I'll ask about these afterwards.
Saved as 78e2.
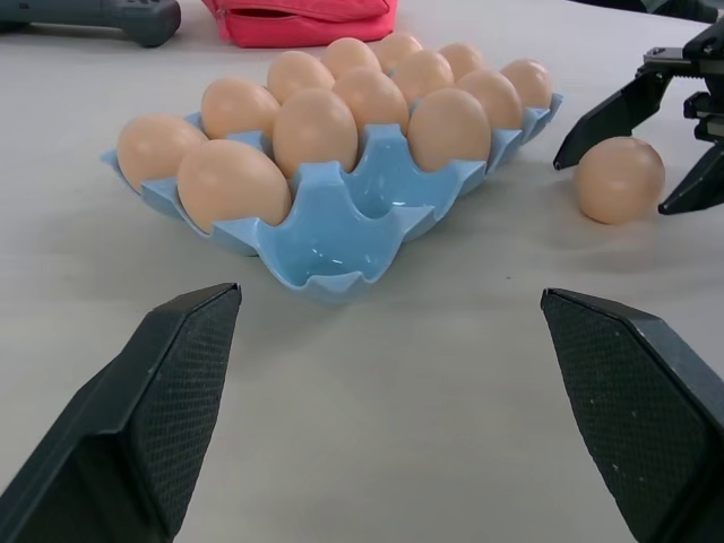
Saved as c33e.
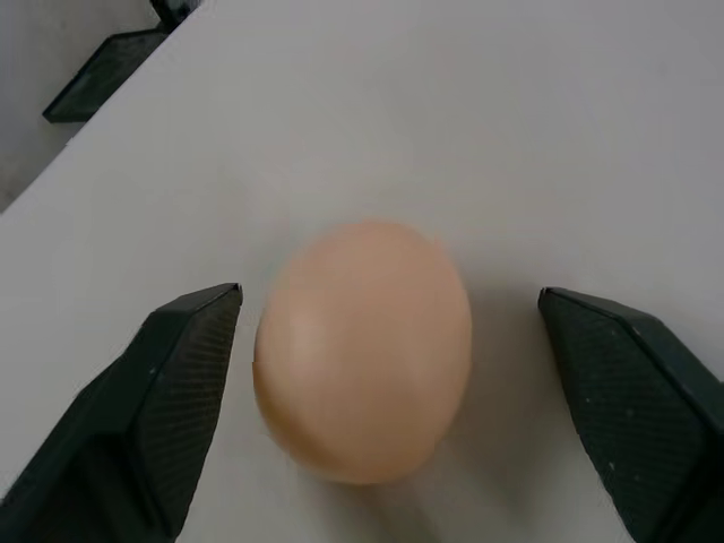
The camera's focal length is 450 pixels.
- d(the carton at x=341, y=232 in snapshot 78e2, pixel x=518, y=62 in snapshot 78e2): 18 centimeters.
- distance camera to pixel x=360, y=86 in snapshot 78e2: 22 centimeters.
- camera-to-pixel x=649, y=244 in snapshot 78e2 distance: 21 centimeters.
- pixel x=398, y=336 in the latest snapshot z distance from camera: 8 centimeters.
